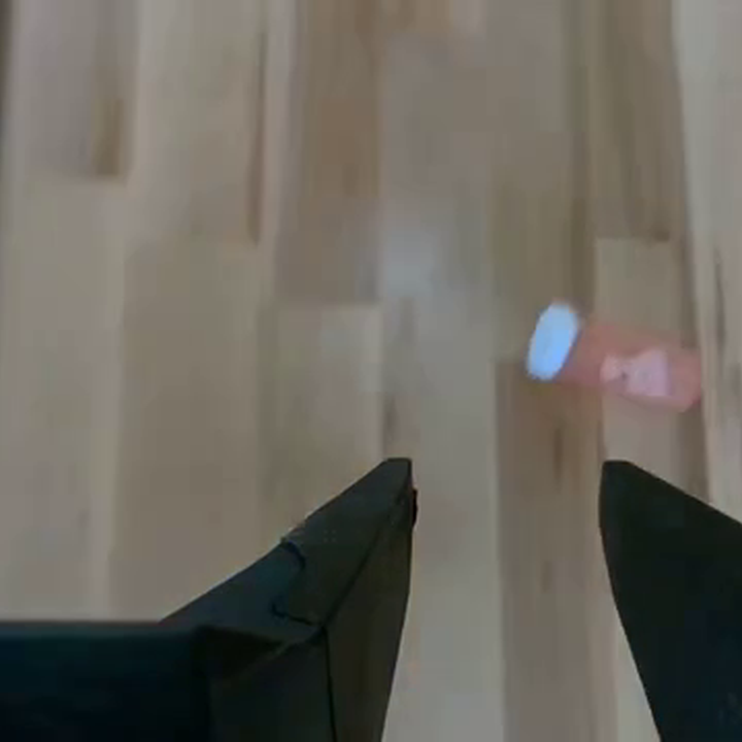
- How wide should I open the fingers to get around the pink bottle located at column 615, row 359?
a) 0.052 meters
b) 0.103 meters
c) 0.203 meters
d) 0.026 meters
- d
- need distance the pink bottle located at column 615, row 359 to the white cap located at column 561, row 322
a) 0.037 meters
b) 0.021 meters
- a
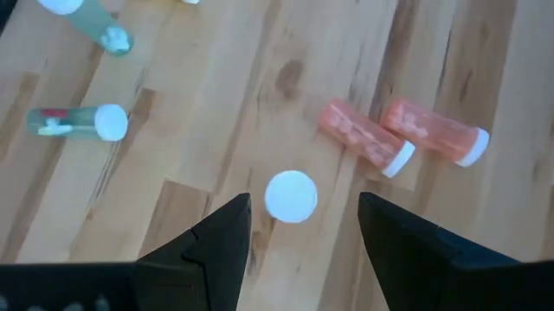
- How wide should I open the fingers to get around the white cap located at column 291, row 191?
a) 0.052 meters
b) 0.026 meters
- b
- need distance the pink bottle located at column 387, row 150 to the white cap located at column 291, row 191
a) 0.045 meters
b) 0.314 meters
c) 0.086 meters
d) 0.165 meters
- c
